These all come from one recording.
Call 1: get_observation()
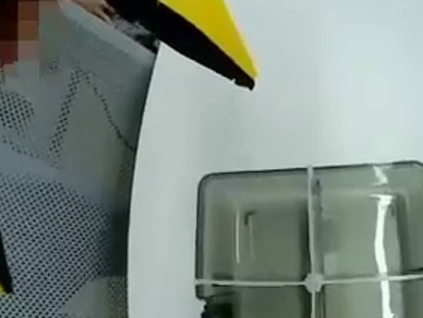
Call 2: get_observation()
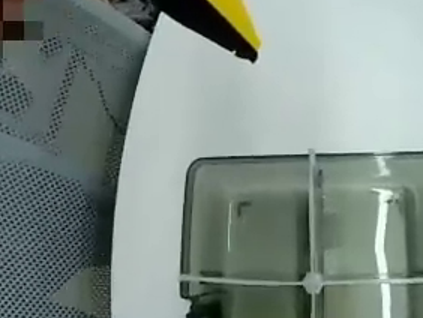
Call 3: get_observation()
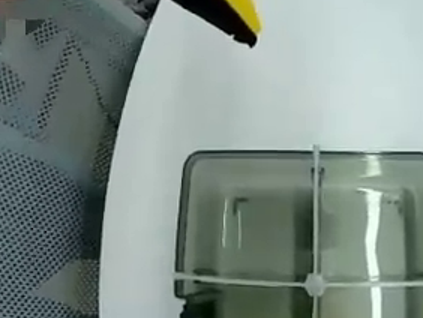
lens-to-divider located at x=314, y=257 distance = 0.143 m
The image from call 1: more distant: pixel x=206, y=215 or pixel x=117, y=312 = Pixel x=117, y=312
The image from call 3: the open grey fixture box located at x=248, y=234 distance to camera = 0.167 m
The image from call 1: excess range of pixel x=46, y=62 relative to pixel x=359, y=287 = 0.068 m
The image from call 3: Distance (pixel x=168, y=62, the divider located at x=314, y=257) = 0.171 m
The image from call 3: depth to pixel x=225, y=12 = 0.093 m
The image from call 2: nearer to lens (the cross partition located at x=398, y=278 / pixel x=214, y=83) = The cross partition located at x=398, y=278
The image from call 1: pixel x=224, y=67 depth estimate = 0.116 m
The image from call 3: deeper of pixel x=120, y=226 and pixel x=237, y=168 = Pixel x=120, y=226
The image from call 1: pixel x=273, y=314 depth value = 0.167 m
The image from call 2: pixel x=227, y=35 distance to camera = 0.099 m
